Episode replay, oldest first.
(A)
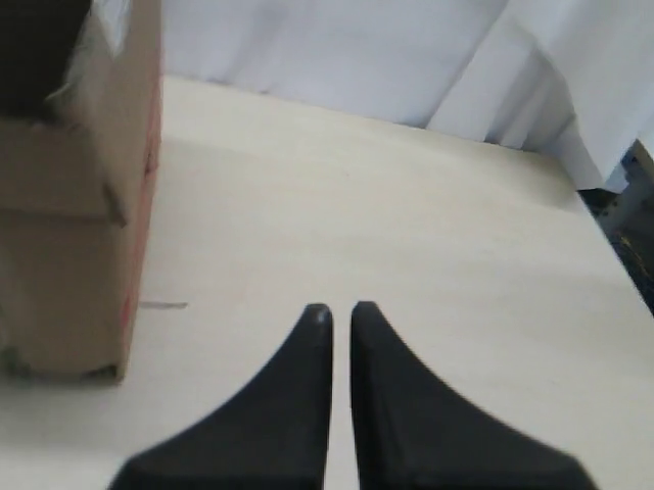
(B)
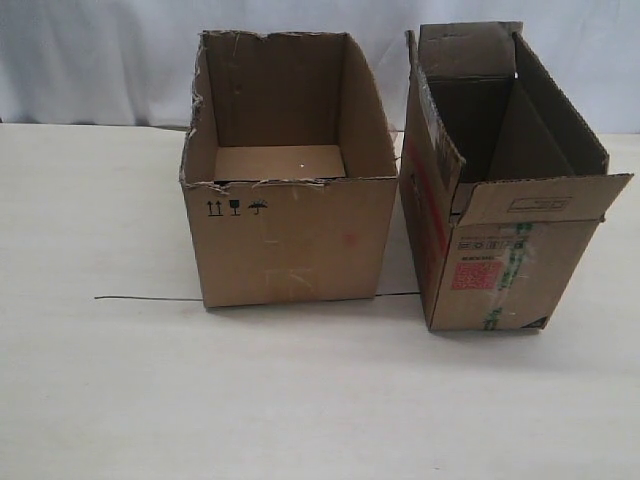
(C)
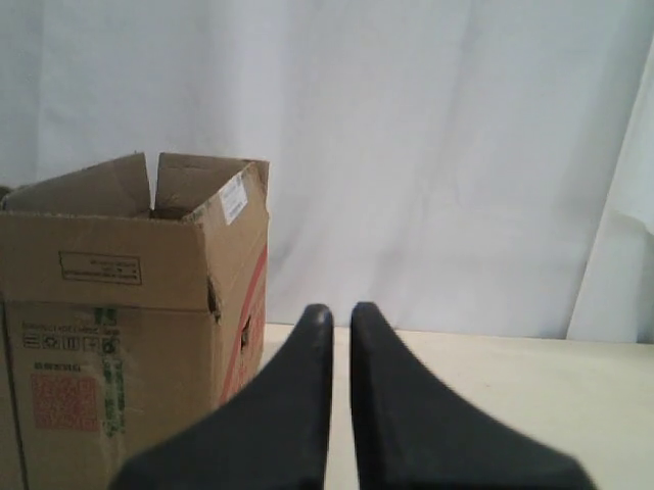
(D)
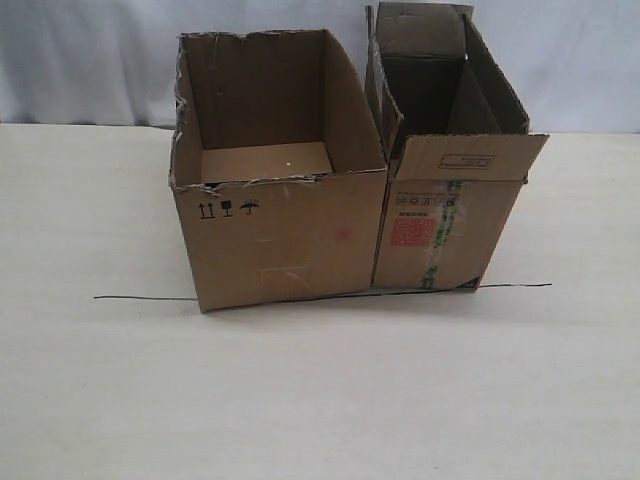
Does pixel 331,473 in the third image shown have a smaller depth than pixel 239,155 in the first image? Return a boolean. true
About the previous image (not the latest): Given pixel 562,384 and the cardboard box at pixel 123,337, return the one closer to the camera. the cardboard box at pixel 123,337
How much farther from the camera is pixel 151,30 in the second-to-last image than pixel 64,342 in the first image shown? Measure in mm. 242 millimeters
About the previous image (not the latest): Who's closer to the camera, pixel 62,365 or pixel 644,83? pixel 62,365
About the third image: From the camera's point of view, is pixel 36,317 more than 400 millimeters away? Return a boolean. false
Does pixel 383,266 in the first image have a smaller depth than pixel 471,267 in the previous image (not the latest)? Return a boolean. true
